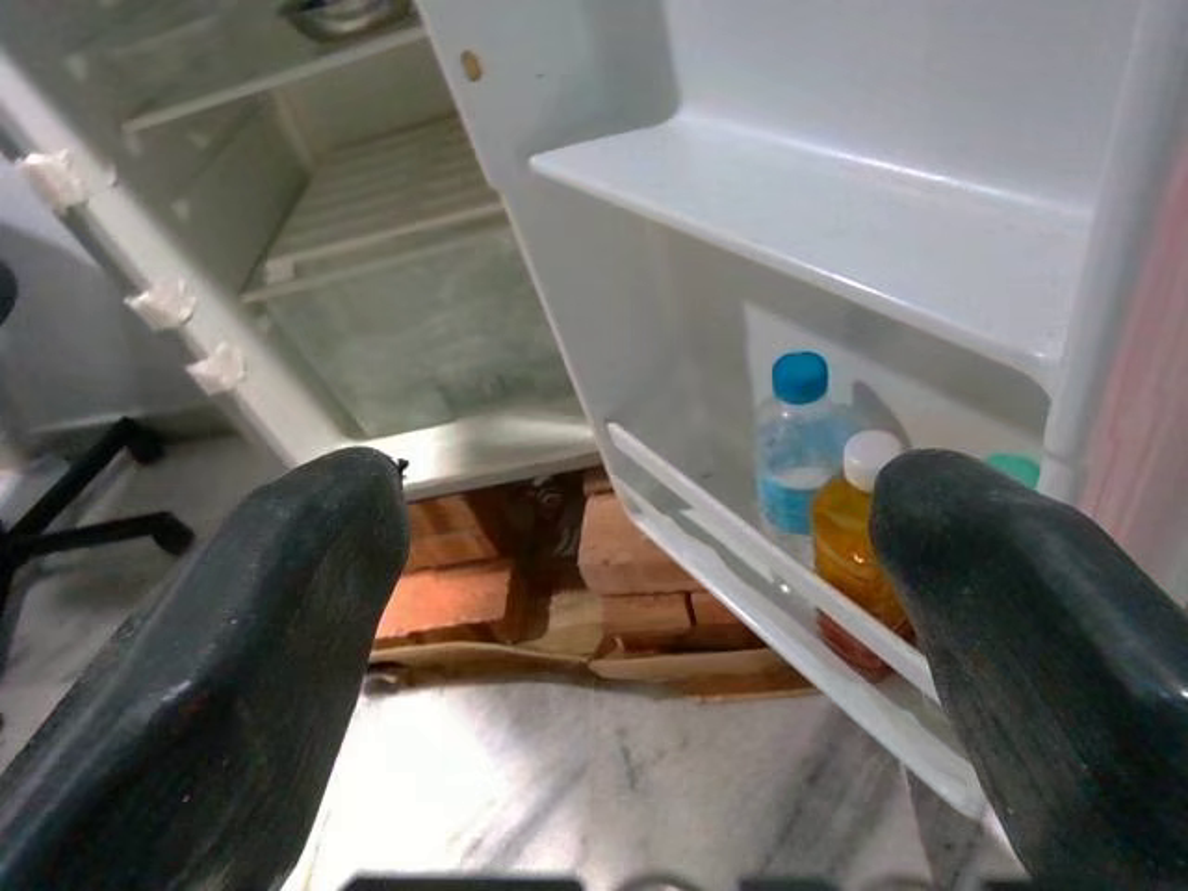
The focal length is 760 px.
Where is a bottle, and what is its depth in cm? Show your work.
Pixel: (802, 431)
Endpoints: (757, 442), (839, 467)
Apparent span = sqrt((839 - 757)^2 + (467 - 442)^2) = 86 px
Physical span: about 5.1 cm
Depth = focal length * physical span / apparent span = 760 * 5.1 / 86 = 45.1 cm
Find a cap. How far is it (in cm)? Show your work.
Pixel: (867, 453)
Endpoints: (848, 480), (884, 433)
Apparent span = sqrt((884 - 848)^2 + (480 - 433)^2) = 59 px
Physical span: about 3.2 cm
Depth = focal length * physical span / apparent span = 760 * 3.2 / 59 = 41.2 cm
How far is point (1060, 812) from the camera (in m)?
0.068
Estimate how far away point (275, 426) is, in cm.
77.9
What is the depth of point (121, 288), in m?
0.642
